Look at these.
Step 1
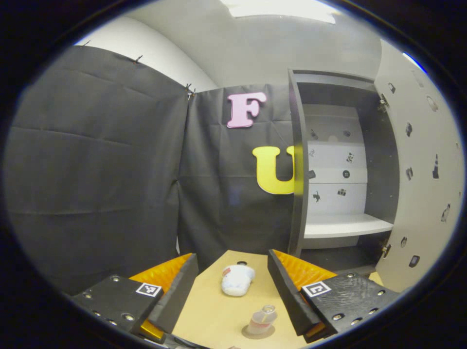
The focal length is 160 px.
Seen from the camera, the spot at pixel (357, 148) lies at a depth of 25 in.
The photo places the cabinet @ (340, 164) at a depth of 26 in.
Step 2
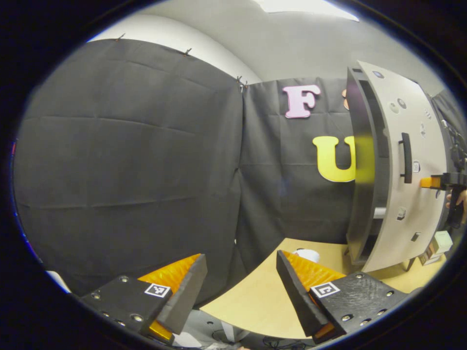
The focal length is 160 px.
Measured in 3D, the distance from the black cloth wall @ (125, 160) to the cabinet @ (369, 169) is 41 in.
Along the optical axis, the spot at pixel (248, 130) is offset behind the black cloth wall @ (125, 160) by 27 in.
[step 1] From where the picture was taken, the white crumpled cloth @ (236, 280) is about 20 in away.
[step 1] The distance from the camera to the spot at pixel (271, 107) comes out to 43 in.
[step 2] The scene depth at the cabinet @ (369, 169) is 16 in.
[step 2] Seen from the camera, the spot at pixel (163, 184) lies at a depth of 31 in.
